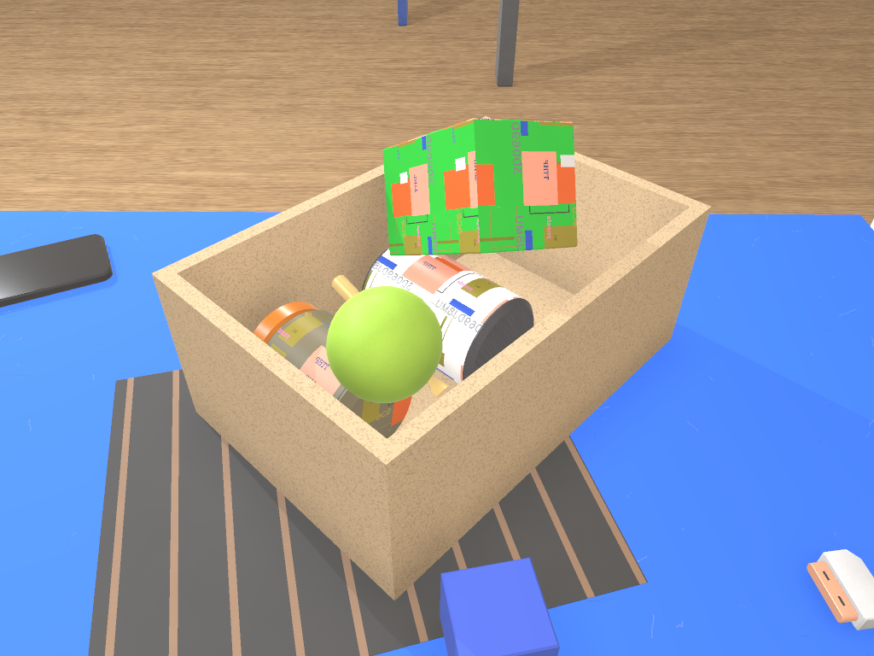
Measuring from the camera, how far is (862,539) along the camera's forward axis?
0.419 meters

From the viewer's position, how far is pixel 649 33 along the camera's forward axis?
286.8 centimetres

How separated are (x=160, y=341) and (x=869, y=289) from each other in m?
0.590

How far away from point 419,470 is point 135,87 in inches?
97.91

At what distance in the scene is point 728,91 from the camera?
2431 mm

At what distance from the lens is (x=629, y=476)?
45.2cm

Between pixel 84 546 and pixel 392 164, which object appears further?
pixel 392 164

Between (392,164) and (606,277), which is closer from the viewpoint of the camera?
(606,277)

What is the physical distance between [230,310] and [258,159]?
1694mm

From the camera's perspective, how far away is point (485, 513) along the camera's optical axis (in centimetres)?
42.8

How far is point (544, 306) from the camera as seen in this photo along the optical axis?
1.889 feet

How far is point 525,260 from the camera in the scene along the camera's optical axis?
60.9cm

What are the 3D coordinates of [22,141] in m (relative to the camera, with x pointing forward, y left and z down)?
(2.106, 1.244, -0.560)

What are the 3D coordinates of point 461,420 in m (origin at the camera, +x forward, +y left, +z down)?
(0.342, -0.012, 0.045)

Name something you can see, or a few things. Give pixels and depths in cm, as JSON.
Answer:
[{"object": "plug", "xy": [845, 587], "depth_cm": 38.2}]

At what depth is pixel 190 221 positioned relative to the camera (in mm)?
672

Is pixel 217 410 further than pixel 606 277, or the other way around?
pixel 217 410

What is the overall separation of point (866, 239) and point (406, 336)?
20.64 inches
